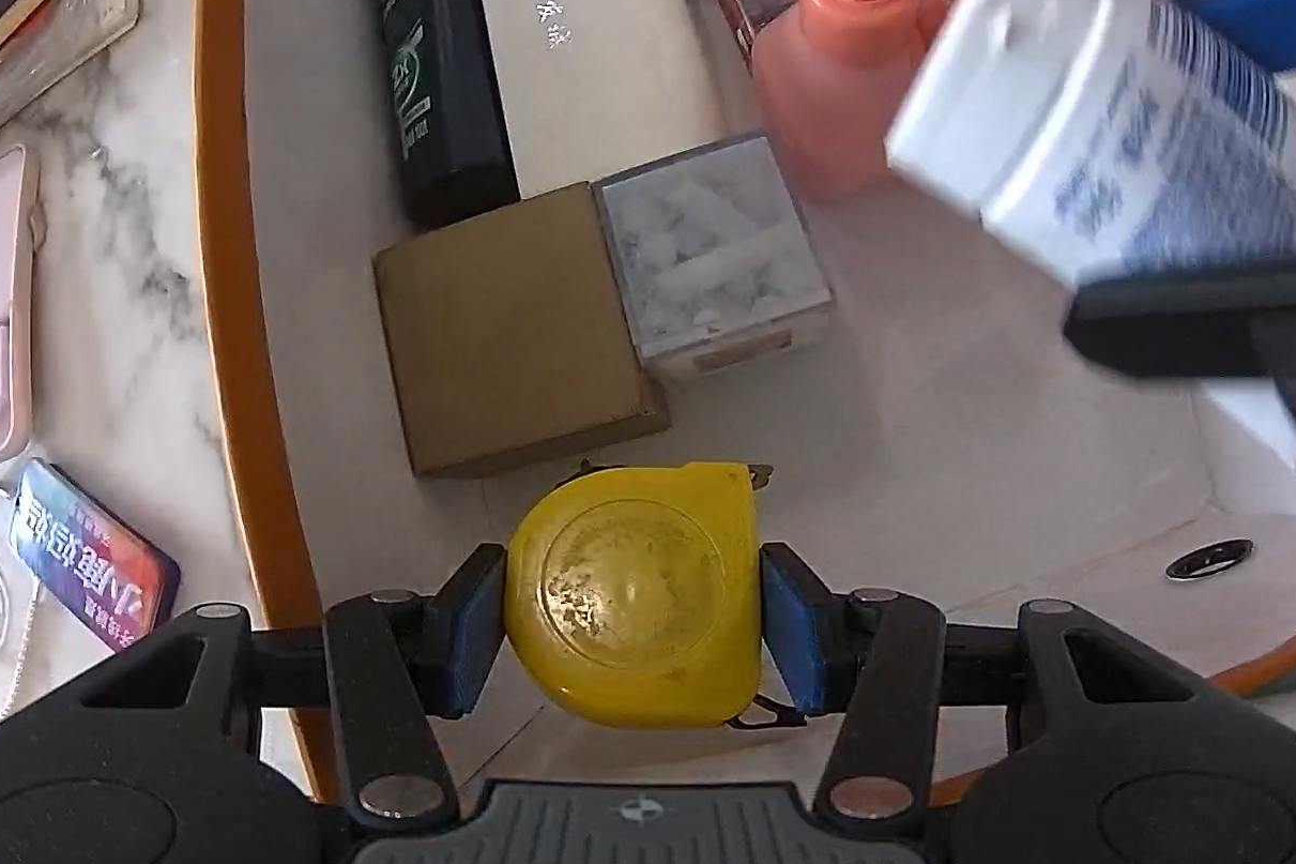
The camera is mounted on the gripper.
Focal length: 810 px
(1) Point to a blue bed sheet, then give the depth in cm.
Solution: Not in the image
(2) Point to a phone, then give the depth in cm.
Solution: (86, 554), 24 cm
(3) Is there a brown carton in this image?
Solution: Yes
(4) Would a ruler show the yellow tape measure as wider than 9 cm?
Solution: No
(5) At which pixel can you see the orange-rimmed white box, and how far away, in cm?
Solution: (230, 109), 14 cm
